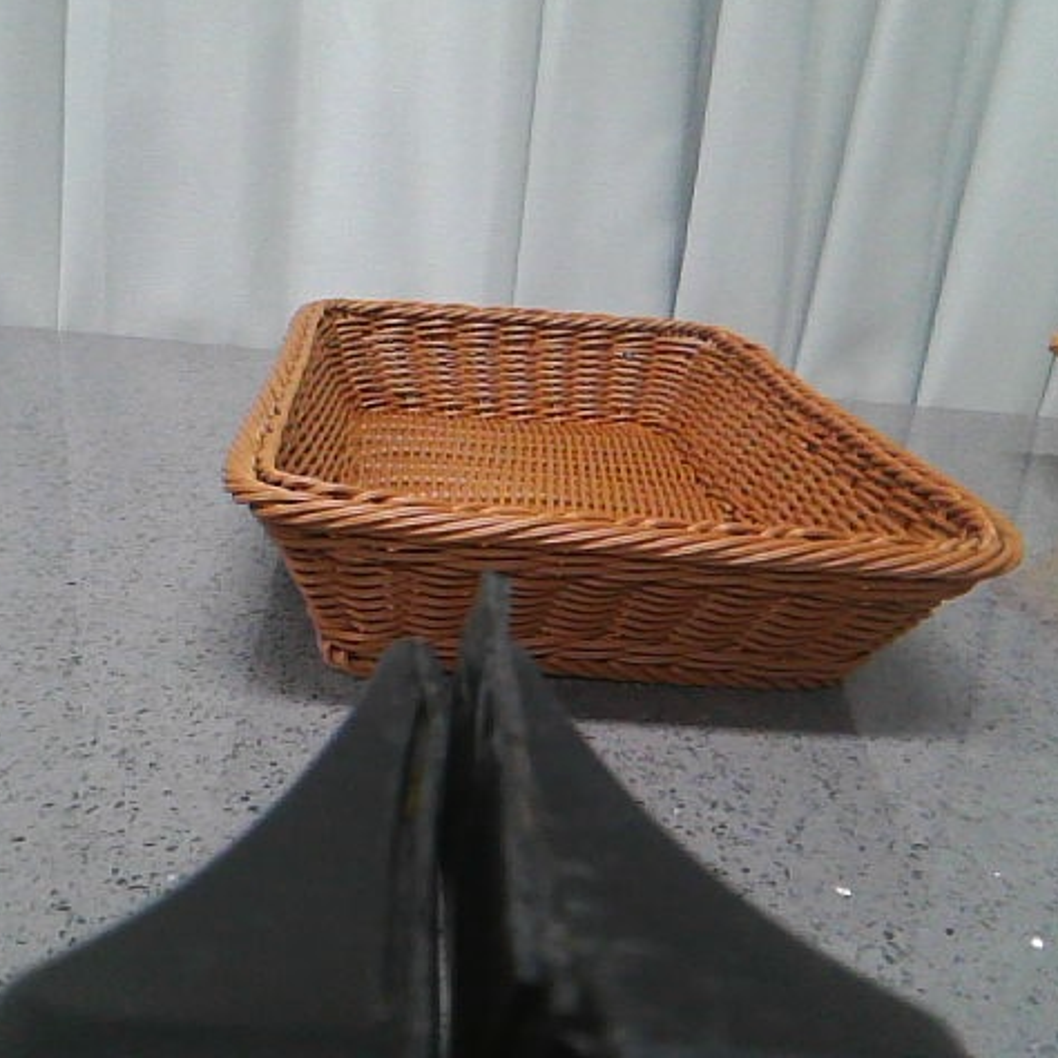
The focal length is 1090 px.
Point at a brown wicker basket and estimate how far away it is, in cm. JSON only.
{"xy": [643, 576], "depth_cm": 31.1}
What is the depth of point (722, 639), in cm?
33.5
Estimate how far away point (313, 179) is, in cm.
75.8
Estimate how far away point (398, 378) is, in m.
0.613
